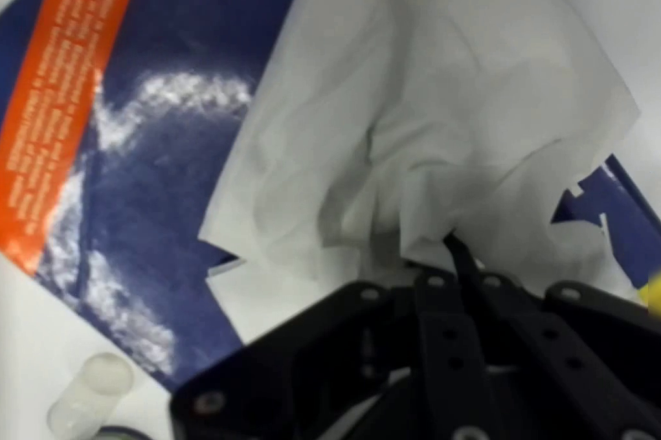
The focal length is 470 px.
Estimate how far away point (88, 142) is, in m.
0.15
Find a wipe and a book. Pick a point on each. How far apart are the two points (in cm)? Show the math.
Wipe: at (434, 110), depth ~ 14.9 cm
Book: at (157, 187), depth ~ 15.5 cm
Difference across the image ~ 9.2 cm
Depth difference = 15.5 - 14.9 = 0.6 cm
Distance = sqrt(difference across the image**2 + depth difference**2) = sqrt(9.2**2 + 0.6**2) = 9.2 cm
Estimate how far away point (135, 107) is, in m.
0.15
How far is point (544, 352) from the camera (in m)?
0.09
